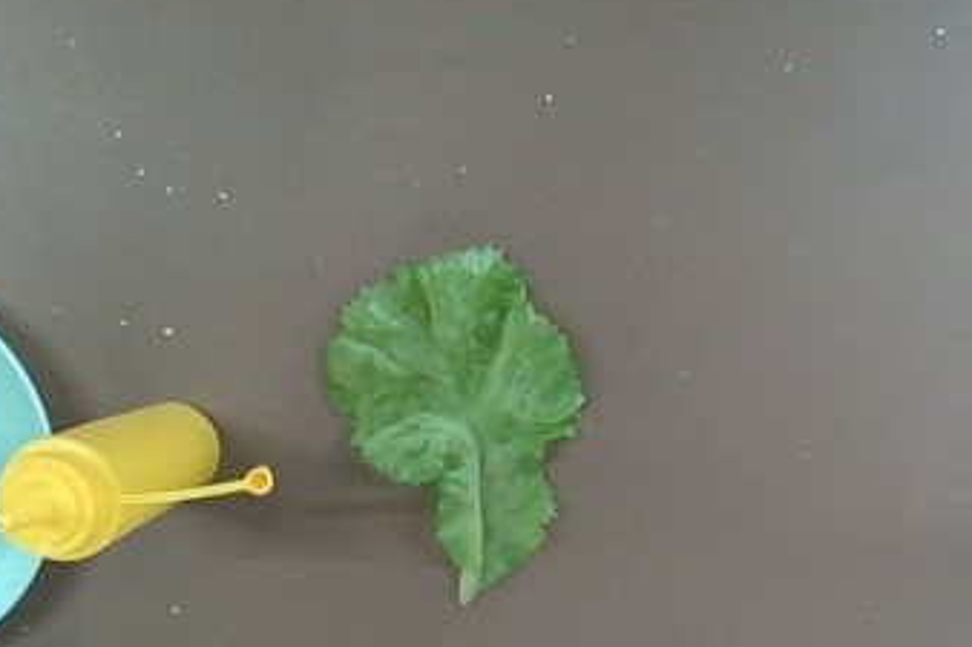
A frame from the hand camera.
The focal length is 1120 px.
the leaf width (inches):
4.2
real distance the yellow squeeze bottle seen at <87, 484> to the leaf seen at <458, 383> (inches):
7.4
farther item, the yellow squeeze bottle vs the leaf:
leaf
